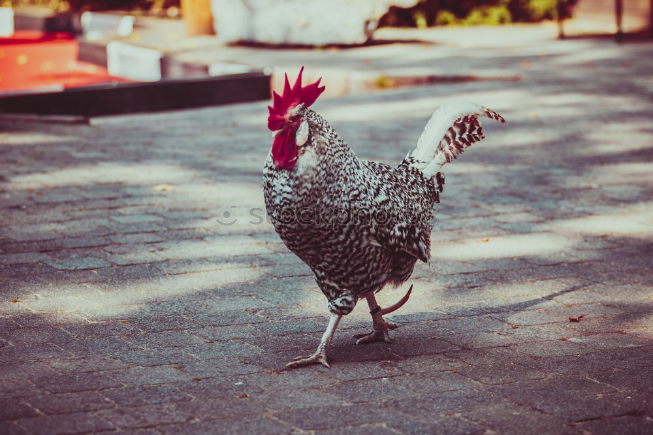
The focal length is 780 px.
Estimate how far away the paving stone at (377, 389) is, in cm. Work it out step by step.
Endpoints: (337, 395), (406, 387)
Actual size ≈ 31.6 cm
Apparent size = √((406 − 337)² + (395 − 387)²) = 69 px
Depth = focal length × actual size ÷ apparent size = 780 × 31.6 ÷ 69 = 357.2 cm
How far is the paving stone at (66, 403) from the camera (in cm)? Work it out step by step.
Endpoints: (33, 407), (111, 402)
Actual size ≈ 33.8 cm
Apparent size = √((111 − 33)² + (407 − 402)²) = 78 px
Depth = focal length × actual size ÷ apparent size = 780 × 33.8 ÷ 78 = 338.0 cm
